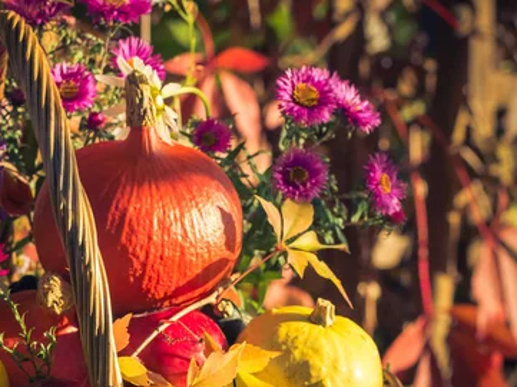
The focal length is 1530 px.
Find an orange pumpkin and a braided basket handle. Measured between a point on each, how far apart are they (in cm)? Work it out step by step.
Orange pumpkin: pixel (151, 215), depth: about 95.2 cm
Braided basket handle: pixel (76, 240), depth: about 86.6 cm
Gap across the image: about 4.2 cm
Depth gap = 95.2 - 86.6 = 8.6 cm
Total distance = sqrt(gap across the image^2 + depth gap^2) = sqrt(4.2^2 + 8.6^2) = 9.6 cm
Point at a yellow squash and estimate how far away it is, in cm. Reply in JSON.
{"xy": [318, 364], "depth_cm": 95.6}
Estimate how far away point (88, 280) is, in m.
0.86
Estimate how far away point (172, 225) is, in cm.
95.4
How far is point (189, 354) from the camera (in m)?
0.96
